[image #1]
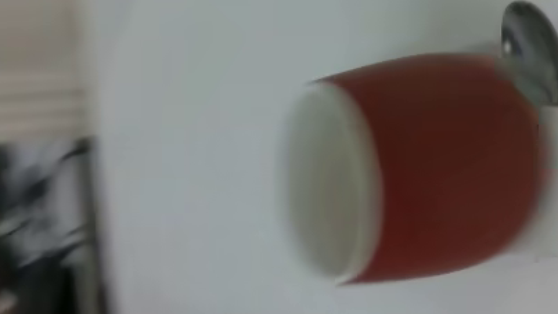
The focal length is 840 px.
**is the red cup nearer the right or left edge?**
Right

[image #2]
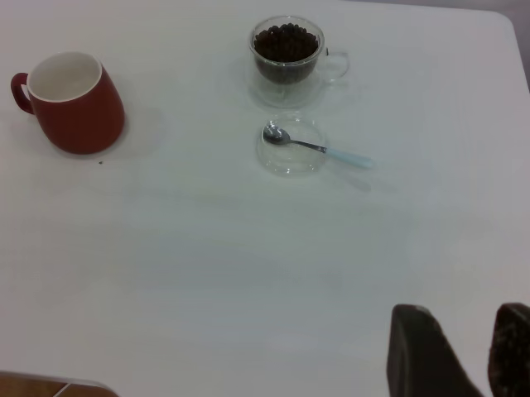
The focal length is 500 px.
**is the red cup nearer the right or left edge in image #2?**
Left

